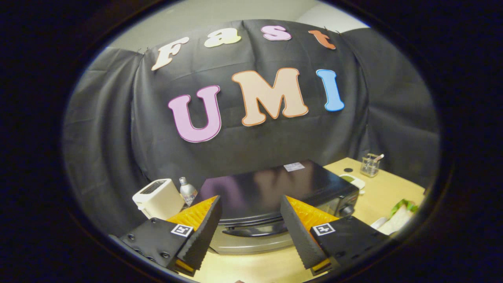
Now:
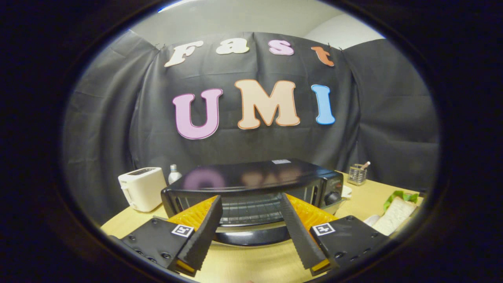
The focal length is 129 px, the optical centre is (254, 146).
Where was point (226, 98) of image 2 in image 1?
[225, 94]
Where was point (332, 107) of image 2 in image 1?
[340, 92]
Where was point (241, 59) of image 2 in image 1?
[234, 49]
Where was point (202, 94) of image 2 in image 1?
[198, 93]
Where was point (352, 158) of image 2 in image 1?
[363, 143]
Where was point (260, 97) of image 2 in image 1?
[262, 89]
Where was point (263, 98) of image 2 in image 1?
[266, 89]
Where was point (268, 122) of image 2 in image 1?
[274, 115]
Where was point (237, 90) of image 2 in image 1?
[235, 84]
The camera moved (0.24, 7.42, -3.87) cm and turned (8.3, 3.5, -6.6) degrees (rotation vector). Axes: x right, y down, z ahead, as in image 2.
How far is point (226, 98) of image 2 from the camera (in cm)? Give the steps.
Match in image 1: (225, 94)
Lens distortion: too large to triangulate
Depth ≈ 63.9 cm
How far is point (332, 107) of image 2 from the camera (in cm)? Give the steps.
Match in image 1: (340, 92)
Lens distortion: too large to triangulate
Depth ≈ 74.4 cm
